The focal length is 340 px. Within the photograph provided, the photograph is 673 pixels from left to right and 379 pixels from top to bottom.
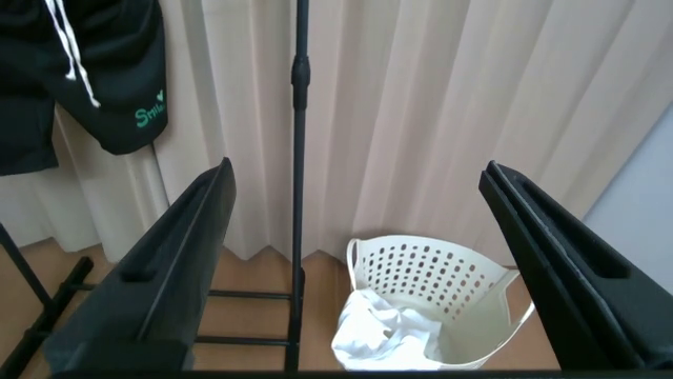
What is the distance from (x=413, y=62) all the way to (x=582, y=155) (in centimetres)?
60.5

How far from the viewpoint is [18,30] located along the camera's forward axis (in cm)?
49.8

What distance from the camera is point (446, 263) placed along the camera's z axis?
1.02 m

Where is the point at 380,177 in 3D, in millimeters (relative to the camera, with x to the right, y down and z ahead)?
(146, -38, 1057)

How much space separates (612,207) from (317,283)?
38.97 inches

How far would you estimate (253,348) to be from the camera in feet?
3.31

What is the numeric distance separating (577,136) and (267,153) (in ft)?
2.95

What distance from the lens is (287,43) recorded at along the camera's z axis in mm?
794

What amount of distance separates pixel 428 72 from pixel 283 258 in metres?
0.82

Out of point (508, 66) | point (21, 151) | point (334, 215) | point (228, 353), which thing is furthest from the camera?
point (334, 215)

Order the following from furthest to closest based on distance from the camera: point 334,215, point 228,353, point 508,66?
point 334,215 → point 228,353 → point 508,66

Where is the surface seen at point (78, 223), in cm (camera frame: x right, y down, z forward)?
(-85.4, 11.4, 113.4)

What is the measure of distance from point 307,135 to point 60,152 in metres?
0.72

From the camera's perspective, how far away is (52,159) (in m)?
0.64

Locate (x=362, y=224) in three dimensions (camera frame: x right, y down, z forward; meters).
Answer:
(0.100, 0.119, 1.165)

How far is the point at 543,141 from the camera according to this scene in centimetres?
97.3

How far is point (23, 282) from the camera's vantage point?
1.11 m

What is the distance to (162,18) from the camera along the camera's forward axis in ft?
2.38

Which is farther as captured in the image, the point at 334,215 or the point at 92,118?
the point at 334,215

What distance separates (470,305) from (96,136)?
1042 mm

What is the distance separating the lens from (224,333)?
1.04 metres

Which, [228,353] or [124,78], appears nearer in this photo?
[124,78]

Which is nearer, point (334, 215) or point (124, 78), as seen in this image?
point (124, 78)
